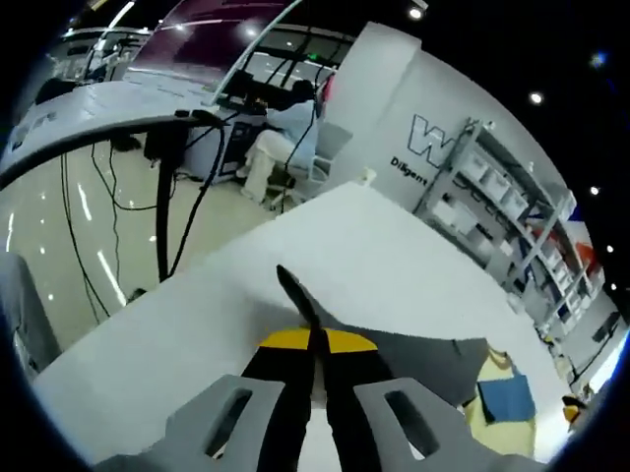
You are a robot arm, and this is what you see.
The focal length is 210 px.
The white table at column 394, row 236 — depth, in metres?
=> 0.56 m.
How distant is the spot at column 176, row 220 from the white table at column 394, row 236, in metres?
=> 1.43 m.
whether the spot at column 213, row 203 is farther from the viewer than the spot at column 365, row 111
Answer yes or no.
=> No.
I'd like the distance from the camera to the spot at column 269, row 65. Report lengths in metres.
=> 2.72 m.
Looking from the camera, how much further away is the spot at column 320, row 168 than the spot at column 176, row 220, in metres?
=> 0.66 m.
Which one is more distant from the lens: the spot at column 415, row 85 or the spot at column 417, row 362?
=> The spot at column 415, row 85.
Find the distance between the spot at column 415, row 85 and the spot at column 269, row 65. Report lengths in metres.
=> 2.53 m.
